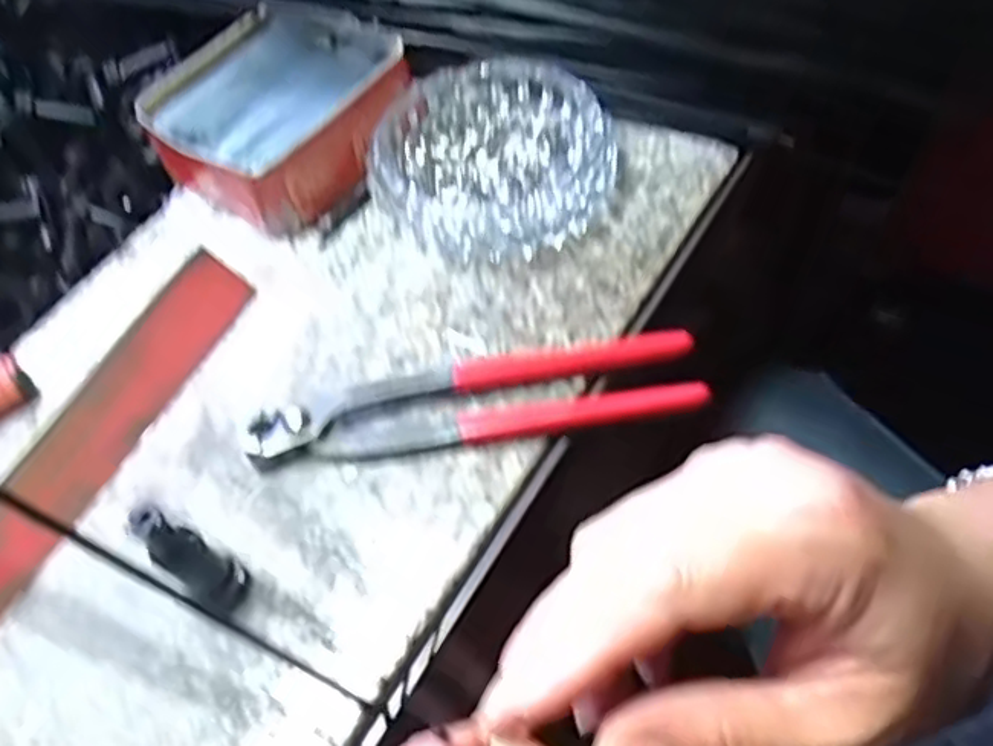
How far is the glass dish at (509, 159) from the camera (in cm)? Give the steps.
Edges: (368, 159), (618, 159)
Actual size across the view ~ 12.8 cm
Size in the image = 618 - 368 = 250 px
Focal length ~ 850 px
Distance = focal length * actual size / size in the image = 850 * 12.8 / 250 = 43.5 cm
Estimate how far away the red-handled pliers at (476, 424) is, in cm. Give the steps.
Edges: (246, 451), (706, 383)
Actual size across the view ~ 20.4 cm
Size in the image = sqrt((706 - 246)**2 + (451 - 383)**2) = 465 px
Distance = focal length * actual size / size in the image = 850 * 20.4 / 465 = 37.3 cm
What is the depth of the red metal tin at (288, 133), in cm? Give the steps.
Edges: (188, 188), (396, 33)
Actual size across the view ~ 14.0 cm
Size in the image = sqrt((396 - 188)**2 + (188 - 33)**2) = 259 px
Distance = focal length * actual size / size in the image = 850 * 14.0 / 259 = 45.9 cm
